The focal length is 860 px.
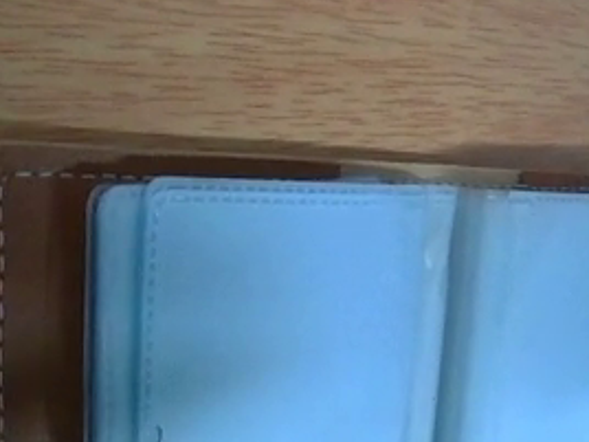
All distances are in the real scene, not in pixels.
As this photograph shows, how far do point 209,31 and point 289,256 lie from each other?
0.112ft

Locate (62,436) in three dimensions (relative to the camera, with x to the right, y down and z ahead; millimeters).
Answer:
(-31, 28, 113)

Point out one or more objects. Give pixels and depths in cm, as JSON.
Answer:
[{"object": "card holder", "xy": [554, 363], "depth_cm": 16.1}]

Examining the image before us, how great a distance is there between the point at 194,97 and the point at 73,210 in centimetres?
2.6

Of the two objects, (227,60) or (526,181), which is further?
(526,181)

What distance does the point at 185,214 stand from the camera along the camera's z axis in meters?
0.114

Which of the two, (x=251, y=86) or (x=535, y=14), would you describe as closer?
(x=251, y=86)

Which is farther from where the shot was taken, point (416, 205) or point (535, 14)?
point (535, 14)

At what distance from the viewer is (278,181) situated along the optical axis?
0.414ft

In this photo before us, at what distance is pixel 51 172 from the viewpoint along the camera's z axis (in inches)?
4.45

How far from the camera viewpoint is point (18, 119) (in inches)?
4.42

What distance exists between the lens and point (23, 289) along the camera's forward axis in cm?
11.1

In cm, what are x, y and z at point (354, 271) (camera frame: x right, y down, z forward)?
(0.9, 0.8, 13.4)

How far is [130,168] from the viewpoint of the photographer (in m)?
0.118

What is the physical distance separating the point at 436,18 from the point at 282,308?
0.062m

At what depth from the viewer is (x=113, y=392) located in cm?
11.1

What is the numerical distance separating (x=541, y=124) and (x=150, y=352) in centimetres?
10.0

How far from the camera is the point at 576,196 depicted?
162 mm
